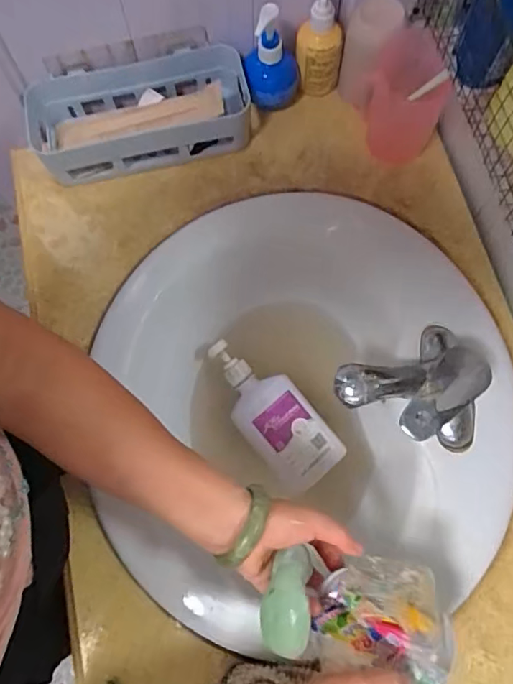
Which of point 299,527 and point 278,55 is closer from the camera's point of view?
point 299,527

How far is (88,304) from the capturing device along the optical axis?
1.983ft

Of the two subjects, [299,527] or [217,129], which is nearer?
[299,527]

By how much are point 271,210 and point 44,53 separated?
0.29m

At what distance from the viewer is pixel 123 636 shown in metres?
0.50

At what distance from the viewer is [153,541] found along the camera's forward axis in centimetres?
50.9

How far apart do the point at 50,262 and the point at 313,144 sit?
0.34 m

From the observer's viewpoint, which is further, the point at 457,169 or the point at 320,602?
the point at 457,169

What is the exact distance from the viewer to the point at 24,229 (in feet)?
2.08

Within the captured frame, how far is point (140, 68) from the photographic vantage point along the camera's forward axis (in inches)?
23.85

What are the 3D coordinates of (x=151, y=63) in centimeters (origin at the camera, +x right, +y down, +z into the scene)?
(-12.0, -31.6, 60.0)

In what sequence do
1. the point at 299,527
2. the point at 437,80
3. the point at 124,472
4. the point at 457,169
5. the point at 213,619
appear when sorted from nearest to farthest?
1. the point at 124,472
2. the point at 299,527
3. the point at 213,619
4. the point at 437,80
5. the point at 457,169

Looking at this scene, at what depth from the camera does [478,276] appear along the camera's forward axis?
1.958 feet

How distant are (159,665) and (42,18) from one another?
0.64 meters

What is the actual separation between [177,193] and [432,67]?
12.07 inches

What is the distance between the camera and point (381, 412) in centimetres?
57.8

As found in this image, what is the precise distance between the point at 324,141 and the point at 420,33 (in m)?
0.15

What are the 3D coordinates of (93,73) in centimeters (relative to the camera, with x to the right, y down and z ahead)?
(-18.6, -30.5, 60.0)

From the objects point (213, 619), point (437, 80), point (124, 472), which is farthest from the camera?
point (437, 80)

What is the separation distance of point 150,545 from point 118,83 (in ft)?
1.68

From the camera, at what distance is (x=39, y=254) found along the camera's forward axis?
0.63m

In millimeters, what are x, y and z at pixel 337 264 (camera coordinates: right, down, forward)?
(92, -89, 605)

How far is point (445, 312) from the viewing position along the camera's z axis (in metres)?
0.58
